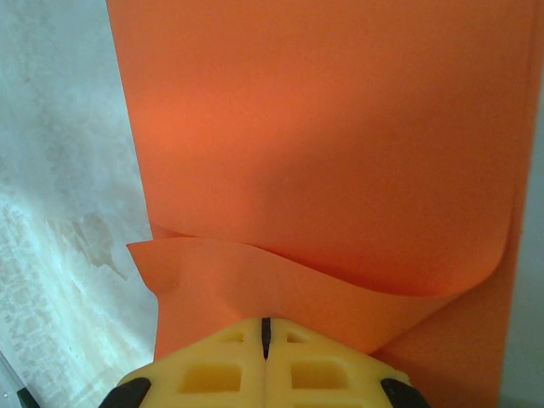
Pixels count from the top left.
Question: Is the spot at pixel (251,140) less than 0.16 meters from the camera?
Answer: yes

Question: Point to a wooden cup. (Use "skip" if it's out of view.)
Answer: skip

